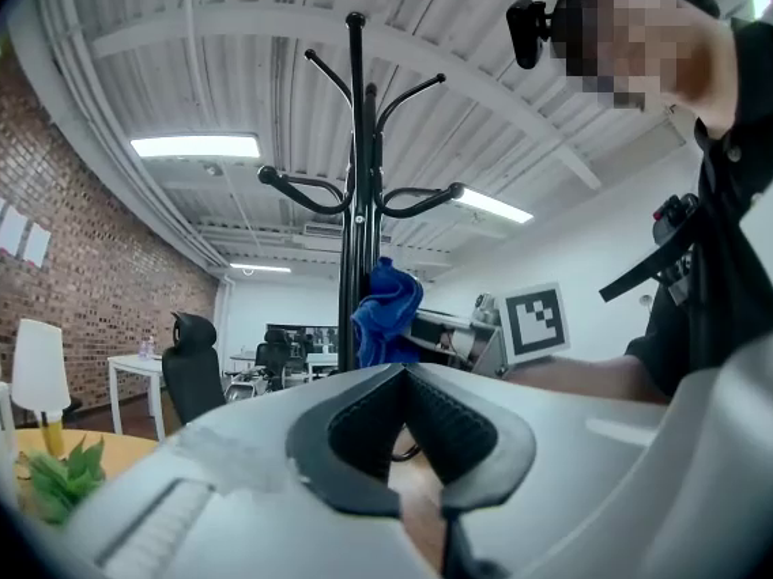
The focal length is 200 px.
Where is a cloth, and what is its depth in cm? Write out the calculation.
Pixel: (388, 311)
Edges: (354, 311), (415, 315)
Size in pixels = sqrt((415 - 354)^2 + (315 - 311)^2) = 61 px
Actual size: about 5.6 cm
Depth = focal length * actual size / size in pixels = 200 * 5.6 / 61 = 18.4 cm
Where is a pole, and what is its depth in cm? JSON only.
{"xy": [361, 178], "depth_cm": 25.3}
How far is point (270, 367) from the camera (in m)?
2.01
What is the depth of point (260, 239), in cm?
295.3
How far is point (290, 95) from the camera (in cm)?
128.7
